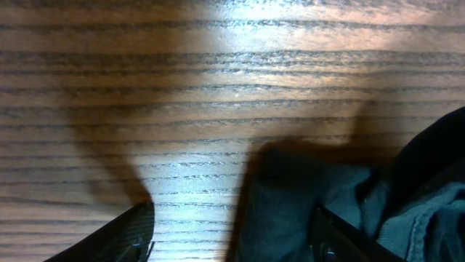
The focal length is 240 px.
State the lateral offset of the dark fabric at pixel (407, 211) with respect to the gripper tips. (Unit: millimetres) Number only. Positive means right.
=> +67
